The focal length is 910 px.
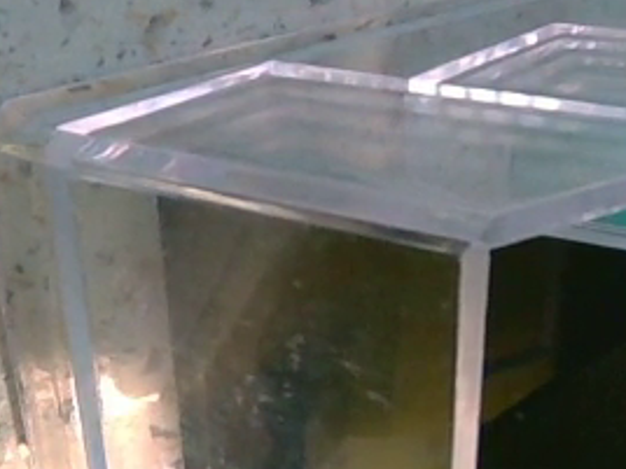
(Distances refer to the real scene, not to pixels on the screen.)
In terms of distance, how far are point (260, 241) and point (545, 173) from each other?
24mm

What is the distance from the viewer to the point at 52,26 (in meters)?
0.09

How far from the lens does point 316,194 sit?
7.4cm

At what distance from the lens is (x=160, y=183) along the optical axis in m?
0.08

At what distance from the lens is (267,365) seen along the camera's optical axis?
0.08 m

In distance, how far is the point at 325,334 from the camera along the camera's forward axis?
0.247ft

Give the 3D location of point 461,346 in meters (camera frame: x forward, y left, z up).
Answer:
(0.068, -0.011, -0.008)

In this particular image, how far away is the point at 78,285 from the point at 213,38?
0.101ft

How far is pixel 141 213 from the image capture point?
8.2 cm

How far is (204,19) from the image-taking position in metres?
0.10

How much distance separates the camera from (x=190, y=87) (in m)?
0.10

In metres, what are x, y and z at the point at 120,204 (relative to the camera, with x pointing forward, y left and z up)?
(0.083, 0.018, 0.003)

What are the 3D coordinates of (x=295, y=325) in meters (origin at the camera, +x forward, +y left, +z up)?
(0.077, 0.002, -0.008)

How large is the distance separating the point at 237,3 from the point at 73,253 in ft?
0.11

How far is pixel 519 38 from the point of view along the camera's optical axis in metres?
0.12

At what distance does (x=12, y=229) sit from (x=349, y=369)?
0.04 meters
